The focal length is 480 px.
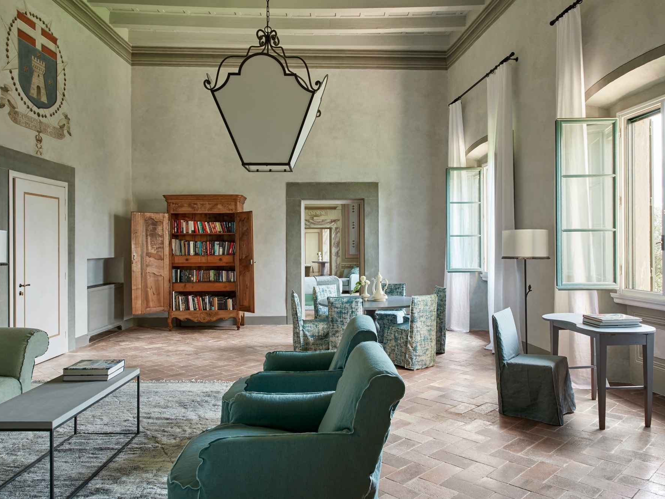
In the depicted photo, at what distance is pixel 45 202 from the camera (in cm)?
602

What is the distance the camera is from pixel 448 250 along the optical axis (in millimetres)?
7253

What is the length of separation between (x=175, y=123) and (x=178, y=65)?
1017mm

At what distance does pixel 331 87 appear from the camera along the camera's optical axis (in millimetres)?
8558

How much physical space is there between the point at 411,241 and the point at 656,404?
16.7 feet

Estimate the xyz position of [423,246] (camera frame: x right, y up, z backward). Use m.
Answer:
(1.64, 0.05, -8.62)

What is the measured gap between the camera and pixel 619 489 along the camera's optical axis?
2.55m

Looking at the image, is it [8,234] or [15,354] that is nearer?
[15,354]

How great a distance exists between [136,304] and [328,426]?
6664 millimetres

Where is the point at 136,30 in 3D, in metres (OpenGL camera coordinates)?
(-3.36, 3.75, -8.39)

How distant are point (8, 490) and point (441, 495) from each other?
2305 millimetres

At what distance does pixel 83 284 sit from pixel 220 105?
18.7 ft

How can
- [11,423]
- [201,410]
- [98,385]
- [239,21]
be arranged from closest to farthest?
[11,423] → [98,385] → [201,410] → [239,21]

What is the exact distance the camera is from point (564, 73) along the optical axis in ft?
15.5

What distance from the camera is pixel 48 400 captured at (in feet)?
9.12

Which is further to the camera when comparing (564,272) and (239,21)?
(239,21)

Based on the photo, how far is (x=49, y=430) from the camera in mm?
2442

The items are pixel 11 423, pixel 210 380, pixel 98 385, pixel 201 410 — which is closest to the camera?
pixel 11 423

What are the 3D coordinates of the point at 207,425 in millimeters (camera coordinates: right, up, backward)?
(-922, -1307, -3616)

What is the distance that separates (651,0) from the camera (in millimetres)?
3793

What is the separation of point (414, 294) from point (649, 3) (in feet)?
18.4

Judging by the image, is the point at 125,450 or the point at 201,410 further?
the point at 201,410

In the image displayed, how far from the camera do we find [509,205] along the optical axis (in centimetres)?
592
